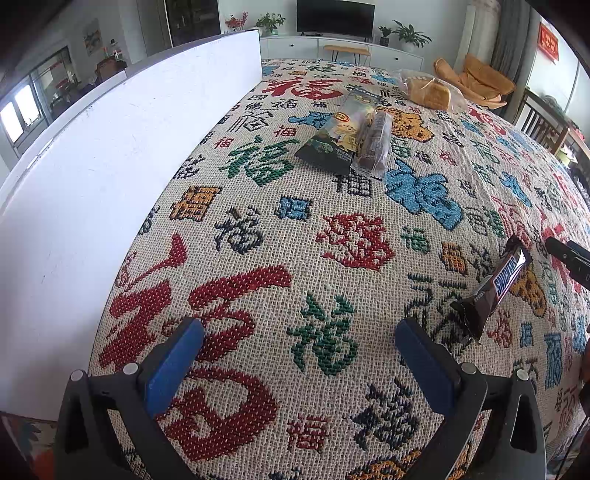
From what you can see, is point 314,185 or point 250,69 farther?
point 250,69

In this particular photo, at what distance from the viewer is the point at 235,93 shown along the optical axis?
0.761ft

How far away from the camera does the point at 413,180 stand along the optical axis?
0.167 metres

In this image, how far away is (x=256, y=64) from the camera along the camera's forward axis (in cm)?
25.7

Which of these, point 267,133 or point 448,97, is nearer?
point 267,133

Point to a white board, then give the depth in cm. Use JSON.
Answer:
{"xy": [121, 165], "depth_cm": 10.7}

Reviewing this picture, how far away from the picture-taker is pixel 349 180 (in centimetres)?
16.4

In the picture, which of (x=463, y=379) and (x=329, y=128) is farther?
(x=329, y=128)

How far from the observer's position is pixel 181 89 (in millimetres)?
137

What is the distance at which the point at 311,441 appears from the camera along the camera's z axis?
0.080 metres

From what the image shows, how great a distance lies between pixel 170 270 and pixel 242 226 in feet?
0.179

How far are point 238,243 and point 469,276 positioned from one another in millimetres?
155

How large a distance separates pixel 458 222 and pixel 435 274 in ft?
0.187

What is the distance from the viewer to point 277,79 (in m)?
0.307

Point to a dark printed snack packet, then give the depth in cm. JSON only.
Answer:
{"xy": [342, 133], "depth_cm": 17.8}

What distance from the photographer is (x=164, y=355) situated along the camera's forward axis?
0.230ft

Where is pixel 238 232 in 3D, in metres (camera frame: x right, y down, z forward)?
(-0.038, -0.014, 0.140)

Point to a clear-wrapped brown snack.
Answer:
[374, 143]

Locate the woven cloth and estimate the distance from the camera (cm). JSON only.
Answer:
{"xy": [295, 229], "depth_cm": 13.9}

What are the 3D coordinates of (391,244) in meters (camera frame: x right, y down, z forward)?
(0.059, -0.006, 0.135)

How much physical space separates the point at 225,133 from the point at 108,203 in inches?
5.65
